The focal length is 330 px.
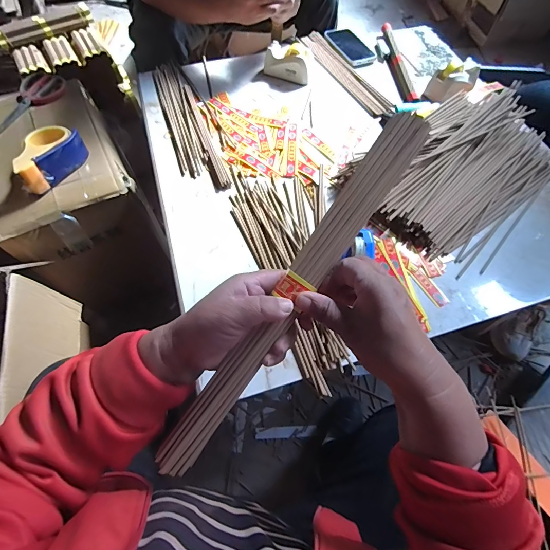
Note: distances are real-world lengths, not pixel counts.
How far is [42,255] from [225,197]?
1.366 feet

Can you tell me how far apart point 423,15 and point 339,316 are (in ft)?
6.967

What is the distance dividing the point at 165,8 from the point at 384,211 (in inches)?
29.67

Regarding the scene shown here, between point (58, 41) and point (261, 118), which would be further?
point (58, 41)

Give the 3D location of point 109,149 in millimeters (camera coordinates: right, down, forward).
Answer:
(-370, -281, 737)

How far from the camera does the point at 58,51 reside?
1096mm

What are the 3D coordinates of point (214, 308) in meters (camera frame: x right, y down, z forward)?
(-0.048, 0.026, 0.260)

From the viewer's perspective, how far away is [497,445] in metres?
0.248

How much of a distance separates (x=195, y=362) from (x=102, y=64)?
4.162 ft

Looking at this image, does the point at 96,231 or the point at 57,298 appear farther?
the point at 96,231

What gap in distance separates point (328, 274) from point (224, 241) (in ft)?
1.066

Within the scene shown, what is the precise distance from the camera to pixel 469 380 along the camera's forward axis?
855mm

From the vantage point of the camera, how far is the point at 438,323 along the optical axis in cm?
49.9

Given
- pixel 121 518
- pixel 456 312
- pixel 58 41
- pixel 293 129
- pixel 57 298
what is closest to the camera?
pixel 121 518

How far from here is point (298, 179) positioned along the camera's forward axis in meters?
0.632

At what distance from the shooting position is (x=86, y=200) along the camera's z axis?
0.654 meters

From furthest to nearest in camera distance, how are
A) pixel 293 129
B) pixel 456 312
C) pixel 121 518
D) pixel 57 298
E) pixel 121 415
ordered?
1. pixel 293 129
2. pixel 57 298
3. pixel 456 312
4. pixel 121 415
5. pixel 121 518

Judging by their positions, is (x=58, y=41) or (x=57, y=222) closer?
(x=57, y=222)

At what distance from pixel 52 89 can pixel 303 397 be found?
0.973 meters

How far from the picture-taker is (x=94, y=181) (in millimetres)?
674

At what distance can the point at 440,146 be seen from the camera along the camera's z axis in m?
0.592

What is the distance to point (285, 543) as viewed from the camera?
10.46 inches

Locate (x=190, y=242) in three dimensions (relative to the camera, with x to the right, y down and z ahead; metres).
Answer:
(-0.144, -0.055, 0.561)
